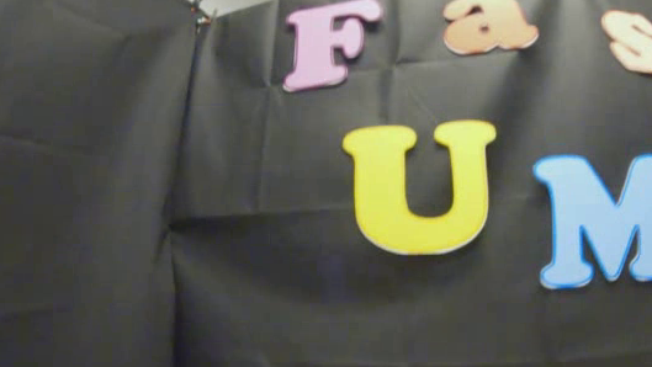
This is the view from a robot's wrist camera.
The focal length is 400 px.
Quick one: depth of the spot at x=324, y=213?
about 907 millimeters
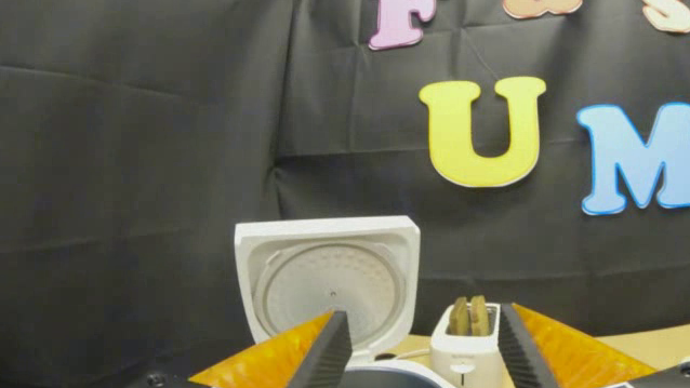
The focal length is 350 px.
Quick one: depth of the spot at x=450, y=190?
about 904 millimeters
